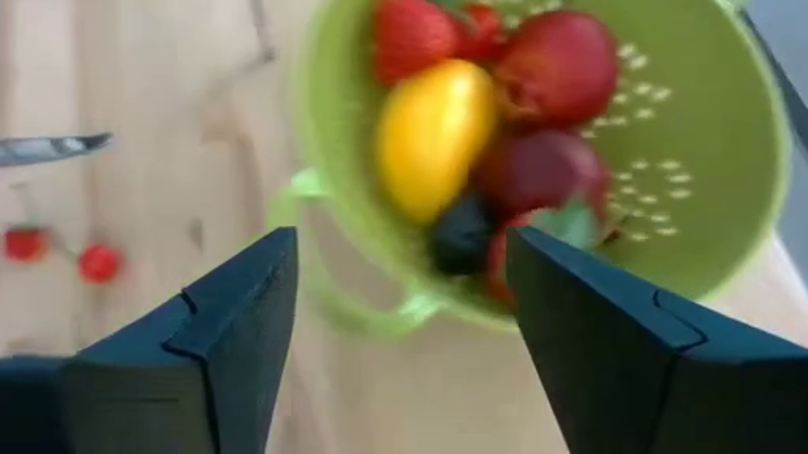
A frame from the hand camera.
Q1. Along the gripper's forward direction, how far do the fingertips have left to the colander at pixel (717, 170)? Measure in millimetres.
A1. 63 mm

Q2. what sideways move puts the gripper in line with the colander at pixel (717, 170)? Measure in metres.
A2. Right by 0.106 m

